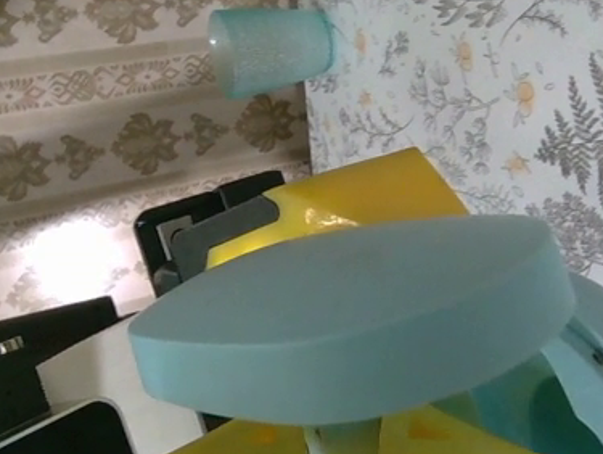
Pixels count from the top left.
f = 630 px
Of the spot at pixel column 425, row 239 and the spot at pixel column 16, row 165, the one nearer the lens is the spot at pixel column 425, row 239.
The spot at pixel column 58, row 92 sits 63.1 centimetres from the camera.
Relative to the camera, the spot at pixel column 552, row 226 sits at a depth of 35.1 centimetres.
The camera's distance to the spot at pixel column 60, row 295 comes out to 70.3 centimetres.
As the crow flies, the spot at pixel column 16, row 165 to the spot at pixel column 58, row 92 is 8.4 centimetres.
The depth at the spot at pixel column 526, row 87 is 34.3 centimetres.
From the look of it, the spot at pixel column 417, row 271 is 6.3 centimetres from the camera.
